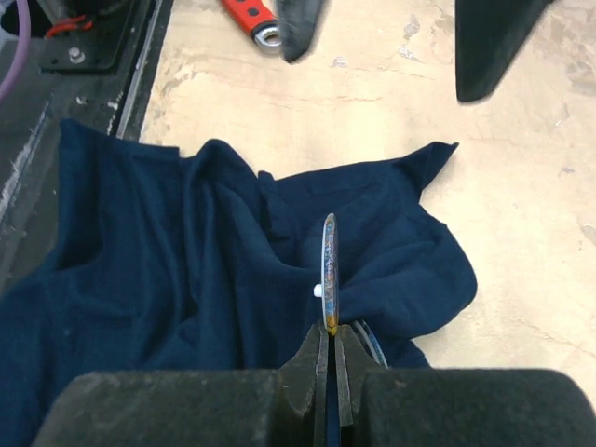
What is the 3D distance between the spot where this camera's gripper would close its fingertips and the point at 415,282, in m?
0.100

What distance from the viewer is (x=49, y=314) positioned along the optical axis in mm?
282

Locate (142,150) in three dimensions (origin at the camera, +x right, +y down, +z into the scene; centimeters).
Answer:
(-12.5, -5.9, 34.4)

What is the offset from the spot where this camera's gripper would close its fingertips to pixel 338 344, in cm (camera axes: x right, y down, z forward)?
(-0.1, -0.3, -3.0)

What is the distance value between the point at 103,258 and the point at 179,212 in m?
0.068

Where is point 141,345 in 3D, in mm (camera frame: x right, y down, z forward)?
(-95, 74, 256)

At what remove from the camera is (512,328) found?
0.263 meters

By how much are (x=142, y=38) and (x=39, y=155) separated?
0.538ft

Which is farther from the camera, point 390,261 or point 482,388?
point 390,261

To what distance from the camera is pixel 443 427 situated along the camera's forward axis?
31 millimetres

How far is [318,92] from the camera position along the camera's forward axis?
15.09 inches

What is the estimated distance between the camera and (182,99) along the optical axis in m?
0.391

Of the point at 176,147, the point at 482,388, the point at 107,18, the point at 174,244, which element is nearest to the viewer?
the point at 482,388

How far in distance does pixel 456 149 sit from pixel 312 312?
0.193 meters

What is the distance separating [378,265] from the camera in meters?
0.244

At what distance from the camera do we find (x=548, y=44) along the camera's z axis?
0.397m

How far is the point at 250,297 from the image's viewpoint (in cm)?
27.5

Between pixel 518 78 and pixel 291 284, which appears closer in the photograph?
pixel 291 284

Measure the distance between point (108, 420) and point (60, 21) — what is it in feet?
1.669

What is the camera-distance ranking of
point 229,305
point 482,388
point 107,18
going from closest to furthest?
point 482,388, point 229,305, point 107,18

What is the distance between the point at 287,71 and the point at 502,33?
0.922 feet

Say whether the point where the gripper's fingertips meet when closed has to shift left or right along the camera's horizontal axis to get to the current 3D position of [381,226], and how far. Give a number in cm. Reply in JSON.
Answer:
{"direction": "right", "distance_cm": 4.9}

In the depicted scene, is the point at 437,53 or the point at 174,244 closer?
the point at 174,244

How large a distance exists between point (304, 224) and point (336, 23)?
250 mm

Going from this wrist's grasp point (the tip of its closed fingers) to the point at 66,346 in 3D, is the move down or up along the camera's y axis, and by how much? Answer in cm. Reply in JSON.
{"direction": "down", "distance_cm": 4.4}

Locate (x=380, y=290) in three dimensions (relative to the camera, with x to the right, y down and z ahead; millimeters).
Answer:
(46, 37, 220)

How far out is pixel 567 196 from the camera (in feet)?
1.014
